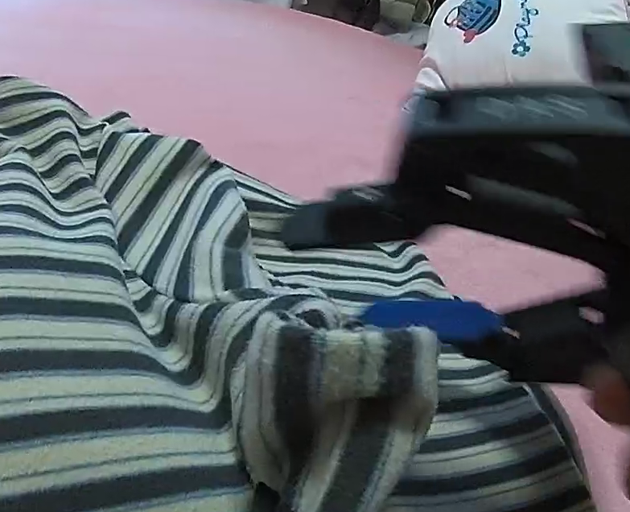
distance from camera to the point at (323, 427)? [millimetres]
Approx. 94 mm.
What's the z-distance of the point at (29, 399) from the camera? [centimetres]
Approx. 10.8 cm.
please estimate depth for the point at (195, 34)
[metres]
Approx. 0.696 m.
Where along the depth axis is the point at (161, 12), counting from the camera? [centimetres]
Approx. 79.6 cm.
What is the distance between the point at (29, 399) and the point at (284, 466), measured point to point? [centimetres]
Approx. 6.9 cm.
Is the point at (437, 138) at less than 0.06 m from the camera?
Nope.
